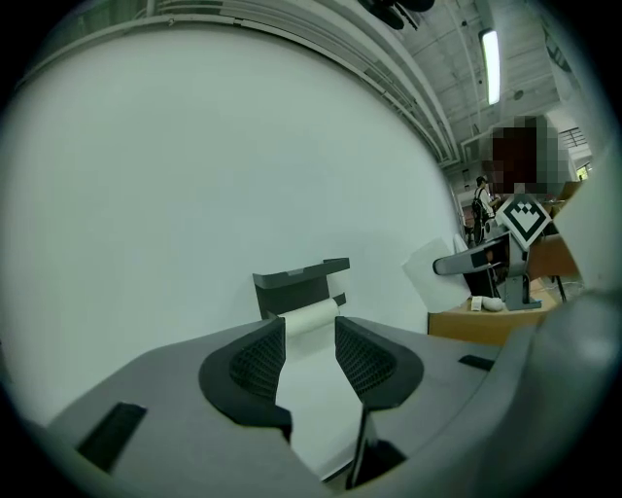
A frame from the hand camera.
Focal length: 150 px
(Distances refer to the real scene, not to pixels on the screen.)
distance point (315, 186) and point (193, 277) Answer: 37 centimeters
Estimate depth: point (193, 277). Answer: 22 centimeters
Let me know the depth of point (315, 186). Answer: 40 centimeters
How far do you reckon point (313, 349) is from point (284, 217)? Answer: 33 centimeters
How distant is point (210, 174) from point (325, 349)? Answer: 50 centimeters
From this vantage point, how far off is point (210, 174)? Answer: 26 centimeters
Which would the camera see as farther away: point (381, 306) or point (284, 217)? Answer: point (381, 306)
How far is point (313, 349) from where the picture was taken? Answer: 32 centimeters
